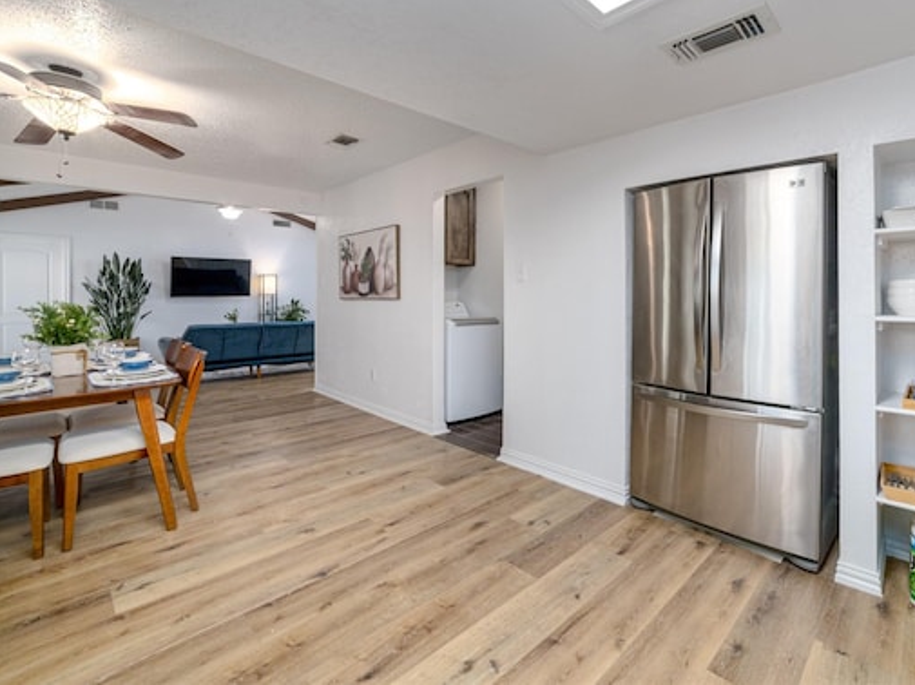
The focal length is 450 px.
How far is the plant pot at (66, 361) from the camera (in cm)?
264.3
